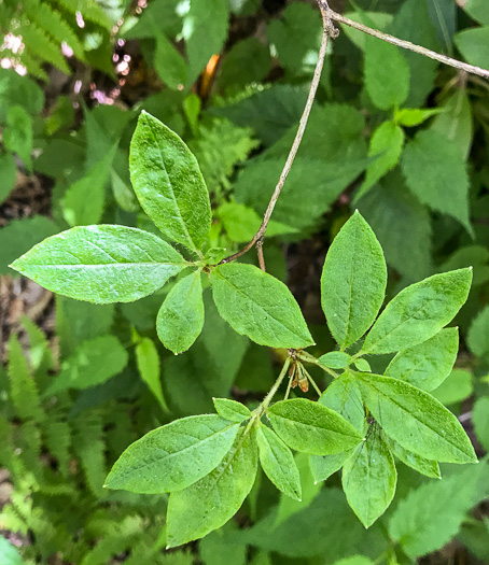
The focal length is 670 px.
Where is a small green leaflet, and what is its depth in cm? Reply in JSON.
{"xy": [101, 264], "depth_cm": 23.8}
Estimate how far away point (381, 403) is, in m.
0.260
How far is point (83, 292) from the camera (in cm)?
23.5
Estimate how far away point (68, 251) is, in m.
0.233
